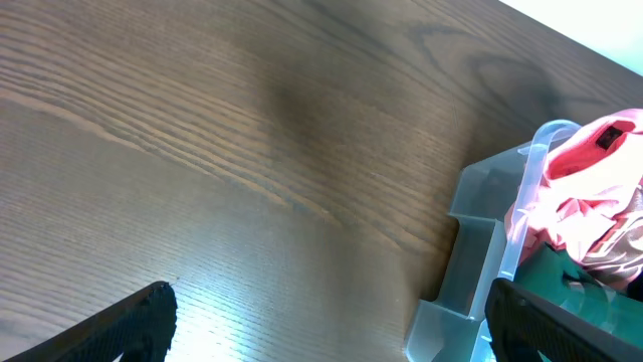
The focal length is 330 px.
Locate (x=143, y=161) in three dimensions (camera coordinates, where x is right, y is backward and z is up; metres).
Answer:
(-0.183, -0.330, 0.021)

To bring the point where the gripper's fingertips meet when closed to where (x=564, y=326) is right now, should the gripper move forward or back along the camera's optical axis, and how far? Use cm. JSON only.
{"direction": "back", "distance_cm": 2.9}

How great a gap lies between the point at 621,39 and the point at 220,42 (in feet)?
1.677

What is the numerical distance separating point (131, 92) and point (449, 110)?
1.183ft

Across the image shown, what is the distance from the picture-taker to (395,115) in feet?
1.271

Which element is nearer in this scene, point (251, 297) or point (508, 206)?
point (508, 206)

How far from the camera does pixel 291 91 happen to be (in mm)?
366

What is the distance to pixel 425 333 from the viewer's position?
1.156 feet

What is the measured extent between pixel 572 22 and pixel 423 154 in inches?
11.07

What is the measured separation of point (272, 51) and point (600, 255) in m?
0.364

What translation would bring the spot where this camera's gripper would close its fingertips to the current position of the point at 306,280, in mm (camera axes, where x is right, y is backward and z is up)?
(-17, -257, -72)

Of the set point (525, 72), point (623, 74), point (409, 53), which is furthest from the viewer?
point (623, 74)

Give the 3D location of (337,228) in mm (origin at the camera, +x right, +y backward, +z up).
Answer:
(15, -363, -52)

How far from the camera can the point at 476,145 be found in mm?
405

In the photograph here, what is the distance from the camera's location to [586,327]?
0.212 feet

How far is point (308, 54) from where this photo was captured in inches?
14.70

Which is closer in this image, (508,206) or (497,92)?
(508,206)

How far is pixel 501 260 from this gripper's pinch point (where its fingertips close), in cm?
21.3

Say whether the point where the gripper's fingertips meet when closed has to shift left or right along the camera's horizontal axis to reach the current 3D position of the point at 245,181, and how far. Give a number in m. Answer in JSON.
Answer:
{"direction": "left", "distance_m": 0.082}

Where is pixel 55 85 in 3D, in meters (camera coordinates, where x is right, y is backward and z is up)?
(-0.265, -0.320, 0.095)

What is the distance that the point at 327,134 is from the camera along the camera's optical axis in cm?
37.0

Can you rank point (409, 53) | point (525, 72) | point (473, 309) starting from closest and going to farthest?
point (473, 309)
point (409, 53)
point (525, 72)

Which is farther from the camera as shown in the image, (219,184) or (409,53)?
(409,53)

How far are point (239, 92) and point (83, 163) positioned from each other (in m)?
0.170

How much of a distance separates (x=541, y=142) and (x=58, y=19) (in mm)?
469

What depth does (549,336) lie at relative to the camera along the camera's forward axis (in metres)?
0.067

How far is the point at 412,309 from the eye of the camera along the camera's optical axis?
0.372m
